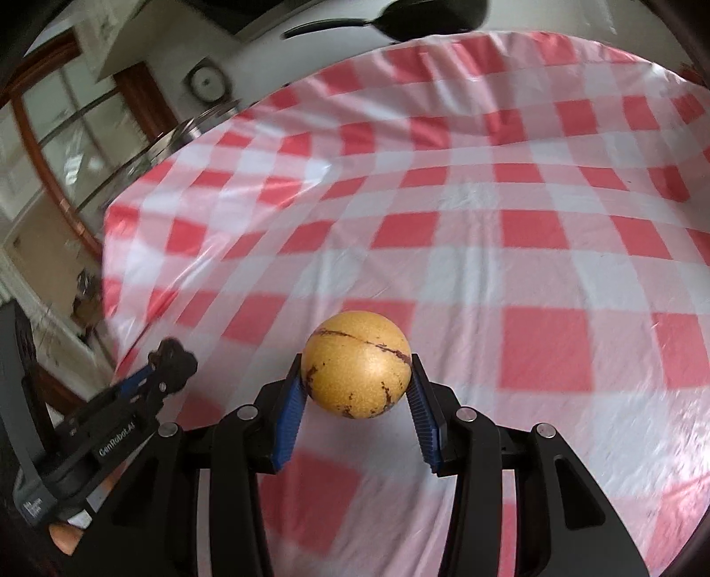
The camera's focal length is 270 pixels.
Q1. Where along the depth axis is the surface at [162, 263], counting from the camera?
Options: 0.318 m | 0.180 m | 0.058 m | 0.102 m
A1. 0.318 m

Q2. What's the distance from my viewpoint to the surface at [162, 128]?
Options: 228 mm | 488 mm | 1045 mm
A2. 1045 mm

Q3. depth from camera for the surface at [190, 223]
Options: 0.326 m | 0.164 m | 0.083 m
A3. 0.326 m

